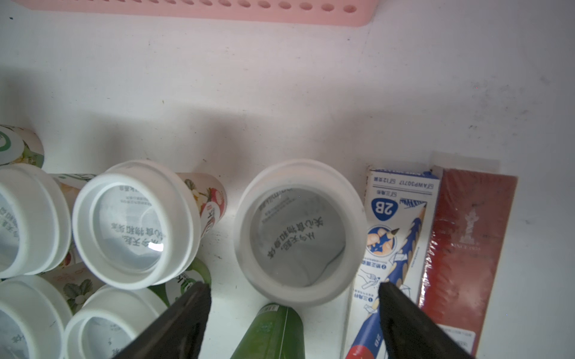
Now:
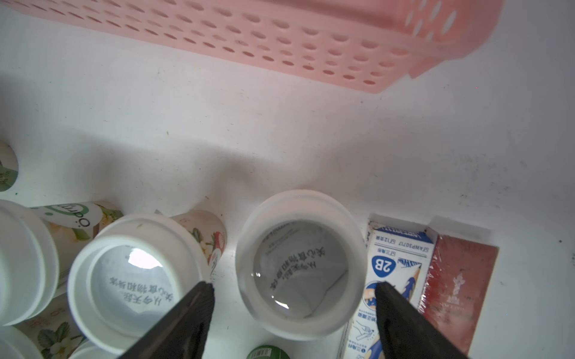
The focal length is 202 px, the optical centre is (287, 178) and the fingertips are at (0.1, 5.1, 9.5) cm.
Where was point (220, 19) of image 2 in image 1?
out of view
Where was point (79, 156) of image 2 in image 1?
[90, 134]
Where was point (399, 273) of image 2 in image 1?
[402, 215]
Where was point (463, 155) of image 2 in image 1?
[468, 81]
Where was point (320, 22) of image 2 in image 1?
out of view
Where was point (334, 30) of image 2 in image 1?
out of view
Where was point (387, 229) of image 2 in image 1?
[387, 170]
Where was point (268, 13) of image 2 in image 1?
out of view
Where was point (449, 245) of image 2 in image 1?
[457, 179]
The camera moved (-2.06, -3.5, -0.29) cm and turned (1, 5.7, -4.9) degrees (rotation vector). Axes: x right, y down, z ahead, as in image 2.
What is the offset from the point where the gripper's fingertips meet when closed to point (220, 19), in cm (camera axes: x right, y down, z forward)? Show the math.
Match in image 1: out of view, so can't triangulate
Depth by eye ≈ 10.4 cm
Right of the camera ≈ -3.5 cm
Down from the camera ≈ -7.7 cm
Offset = (right, down, depth) - fingertips = (-3.5, -7.7, 10.4) - (0.1, 5.1, 9.5) = (-3.6, -12.8, 0.9) cm
If I closed now, would that point be between the fingertips? no
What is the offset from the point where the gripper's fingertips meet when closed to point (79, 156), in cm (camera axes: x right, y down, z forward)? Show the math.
Match in image 1: (90, 134)
Lens distortion: small
Corrected for the turn = (90, 134) rotated by (-1, -5.7, 4.9) degrees = (53, 114)
Parallax in y = 114 - 156 = -42 px
Pixels from centre = 114 - 178 = -64 px
Depth = (focal length · move down - pixels from centre · move ahead) / parallax = (202 · (-3.5) - (-64) · (-0.29)) / (-42) = (-707 - 18.56) / (-42) = -725.56 / (-42) = 17.3 cm
Right of the camera = (x - centre x) · depth / focal length = (79 - 287) · 17.3 / 202 = -17.8 cm
Down from the camera = (y - centre y) · depth / focal length = (156 - 178) · 17.3 / 202 = -1.9 cm
Offset = (right, down, depth) - fingertips = (-17.8, -1.9, 17.3) - (0.1, 5.1, 9.5) = (-17.9, -7.0, 7.8) cm
If I closed now, would that point be between the fingertips? no
